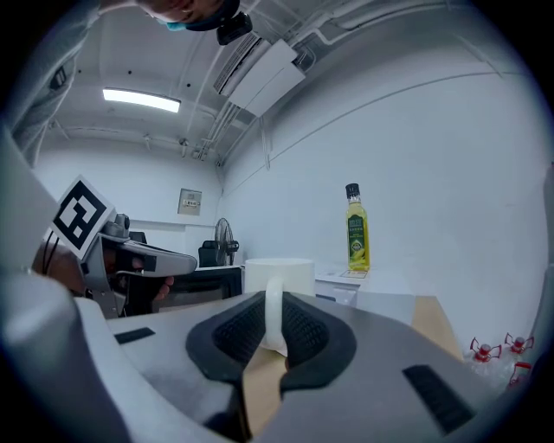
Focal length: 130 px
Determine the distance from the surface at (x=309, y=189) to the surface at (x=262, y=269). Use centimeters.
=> Straight line: 109.9 cm.
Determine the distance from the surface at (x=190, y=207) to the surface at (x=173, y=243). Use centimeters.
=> Straight line: 83.8 cm.
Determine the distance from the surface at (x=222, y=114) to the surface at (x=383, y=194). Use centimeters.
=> Straight line: 247.1 cm.
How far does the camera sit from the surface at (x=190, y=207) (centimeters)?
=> Its depth is about 248.9 cm.
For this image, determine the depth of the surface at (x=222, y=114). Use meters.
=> Roughly 1.686 m.
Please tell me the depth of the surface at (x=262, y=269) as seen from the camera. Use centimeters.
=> Its depth is about 11.6 cm.
